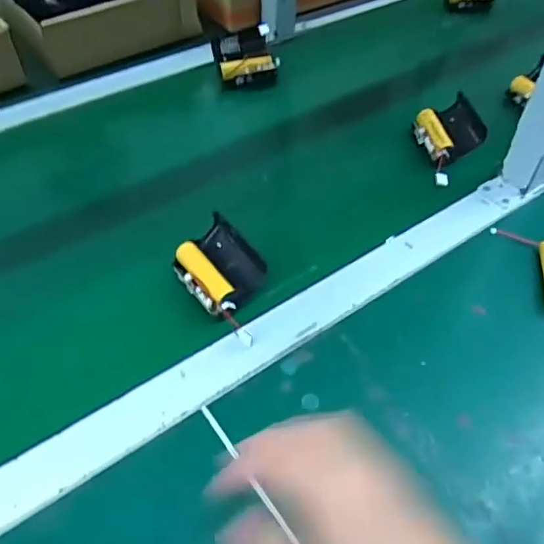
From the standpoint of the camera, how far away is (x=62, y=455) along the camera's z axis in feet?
1.208

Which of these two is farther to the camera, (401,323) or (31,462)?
(401,323)

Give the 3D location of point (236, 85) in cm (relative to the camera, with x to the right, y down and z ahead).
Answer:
(-4.7, -25.2, 69.6)

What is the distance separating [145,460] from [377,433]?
0.169 m

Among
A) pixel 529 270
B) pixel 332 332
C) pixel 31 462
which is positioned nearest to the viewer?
pixel 31 462

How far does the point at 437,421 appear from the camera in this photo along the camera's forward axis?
1.281 ft

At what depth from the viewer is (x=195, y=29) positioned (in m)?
0.777

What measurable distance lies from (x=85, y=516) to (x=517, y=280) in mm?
407

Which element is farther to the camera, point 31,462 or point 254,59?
point 254,59

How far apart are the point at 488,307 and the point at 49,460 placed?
1.227 feet

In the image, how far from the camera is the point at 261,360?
16.48 inches

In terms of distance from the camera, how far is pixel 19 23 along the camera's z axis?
0.633m

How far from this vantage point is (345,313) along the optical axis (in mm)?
448

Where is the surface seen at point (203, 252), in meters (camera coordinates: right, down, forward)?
(-0.061, -0.017, 0.462)

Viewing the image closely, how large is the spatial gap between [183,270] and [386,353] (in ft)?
0.621

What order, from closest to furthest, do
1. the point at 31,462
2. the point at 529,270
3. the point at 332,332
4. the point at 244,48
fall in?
1. the point at 31,462
2. the point at 332,332
3. the point at 529,270
4. the point at 244,48

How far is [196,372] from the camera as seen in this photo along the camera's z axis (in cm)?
41.1

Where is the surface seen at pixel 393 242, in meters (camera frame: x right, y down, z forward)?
(0.120, -0.030, 0.512)

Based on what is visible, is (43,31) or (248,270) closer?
(248,270)

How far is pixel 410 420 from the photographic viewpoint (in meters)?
0.387

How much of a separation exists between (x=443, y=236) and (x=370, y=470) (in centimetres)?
30.6

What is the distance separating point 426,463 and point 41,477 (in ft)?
0.882

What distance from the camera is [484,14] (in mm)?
887
